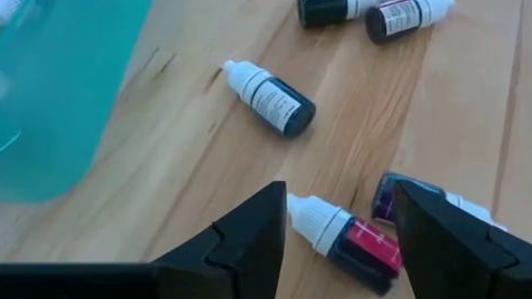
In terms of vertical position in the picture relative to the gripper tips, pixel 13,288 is further down.
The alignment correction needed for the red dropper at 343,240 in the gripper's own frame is 1mm to the right and 20mm down.
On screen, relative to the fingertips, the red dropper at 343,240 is lower.
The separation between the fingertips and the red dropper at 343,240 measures 21mm.
